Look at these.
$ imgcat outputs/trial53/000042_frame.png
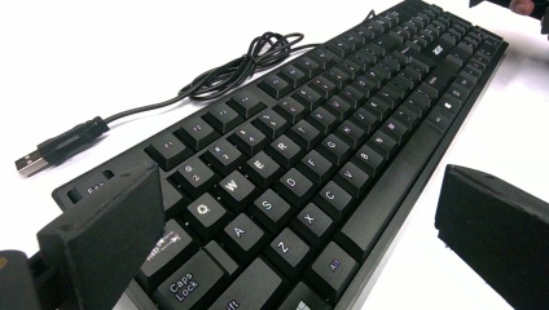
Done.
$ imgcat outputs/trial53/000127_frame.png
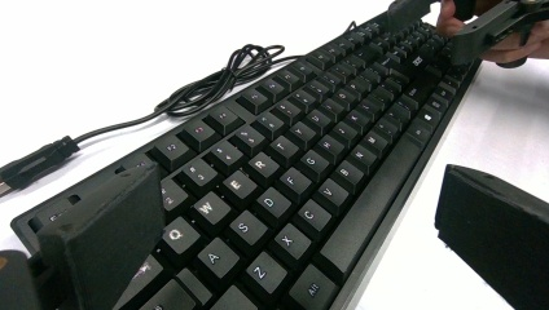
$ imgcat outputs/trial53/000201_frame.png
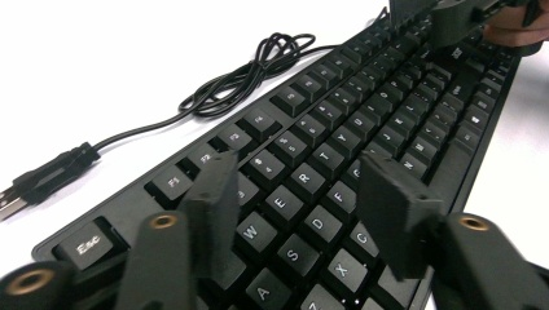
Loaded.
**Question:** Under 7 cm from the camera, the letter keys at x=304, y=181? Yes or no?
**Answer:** No.

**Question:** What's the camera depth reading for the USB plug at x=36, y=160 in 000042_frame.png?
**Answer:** 14.4 cm.

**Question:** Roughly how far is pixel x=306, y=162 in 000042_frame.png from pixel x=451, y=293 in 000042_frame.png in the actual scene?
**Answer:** 9.8 cm.

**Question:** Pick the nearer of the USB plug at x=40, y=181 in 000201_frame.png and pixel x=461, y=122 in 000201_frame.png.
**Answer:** The USB plug at x=40, y=181 in 000201_frame.png.

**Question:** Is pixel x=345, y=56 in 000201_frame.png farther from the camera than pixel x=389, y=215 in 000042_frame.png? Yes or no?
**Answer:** Yes.

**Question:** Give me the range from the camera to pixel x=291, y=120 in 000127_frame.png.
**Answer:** 18.4 cm.

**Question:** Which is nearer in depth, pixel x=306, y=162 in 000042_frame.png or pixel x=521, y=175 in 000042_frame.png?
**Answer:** Pixel x=306, y=162 in 000042_frame.png.

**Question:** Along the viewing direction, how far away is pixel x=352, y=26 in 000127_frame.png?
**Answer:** 32.0 cm.

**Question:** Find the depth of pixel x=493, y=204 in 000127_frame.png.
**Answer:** 6.4 cm.

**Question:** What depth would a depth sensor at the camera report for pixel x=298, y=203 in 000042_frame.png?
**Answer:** 14.0 cm.

